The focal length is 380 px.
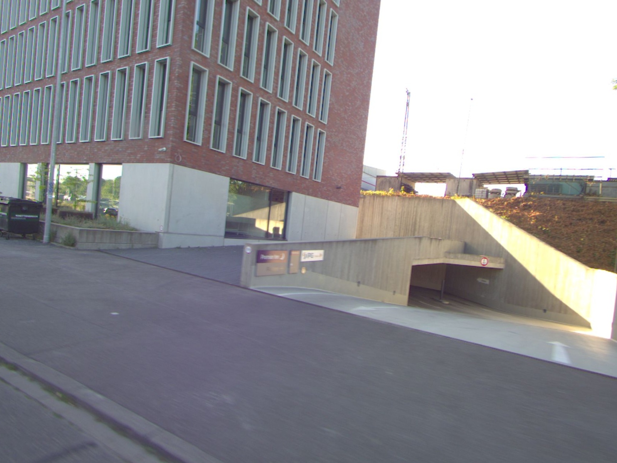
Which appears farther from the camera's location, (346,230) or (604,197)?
(604,197)

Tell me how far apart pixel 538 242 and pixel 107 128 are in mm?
24126

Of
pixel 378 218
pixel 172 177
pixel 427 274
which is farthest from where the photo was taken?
pixel 378 218

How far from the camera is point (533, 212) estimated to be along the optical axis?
31257 millimetres

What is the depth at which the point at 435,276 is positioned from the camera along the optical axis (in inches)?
1287

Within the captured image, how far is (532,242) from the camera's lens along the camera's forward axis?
23.7 m

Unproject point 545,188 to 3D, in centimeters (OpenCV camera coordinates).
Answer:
(2223, -390, 3636)

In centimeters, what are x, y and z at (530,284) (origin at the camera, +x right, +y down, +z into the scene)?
(1351, 315, 2344)

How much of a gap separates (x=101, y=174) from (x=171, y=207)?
550 centimetres

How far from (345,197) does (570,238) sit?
16.5 metres

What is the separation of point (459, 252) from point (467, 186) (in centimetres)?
1414

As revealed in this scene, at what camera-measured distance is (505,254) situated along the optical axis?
84.4 feet

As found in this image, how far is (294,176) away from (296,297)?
1347cm

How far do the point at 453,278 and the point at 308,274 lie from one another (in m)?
23.4

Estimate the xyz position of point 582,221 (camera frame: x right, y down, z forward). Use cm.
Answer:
(2076, -72, 2936)

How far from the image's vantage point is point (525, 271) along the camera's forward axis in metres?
23.9

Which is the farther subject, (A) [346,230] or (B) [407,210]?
(B) [407,210]

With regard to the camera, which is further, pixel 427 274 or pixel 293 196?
pixel 427 274

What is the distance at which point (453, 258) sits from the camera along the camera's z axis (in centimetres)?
2488

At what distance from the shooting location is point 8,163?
22.5 metres

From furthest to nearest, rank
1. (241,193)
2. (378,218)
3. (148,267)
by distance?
1. (378,218)
2. (241,193)
3. (148,267)

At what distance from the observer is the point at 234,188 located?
21.3m

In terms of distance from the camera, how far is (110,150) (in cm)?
1655
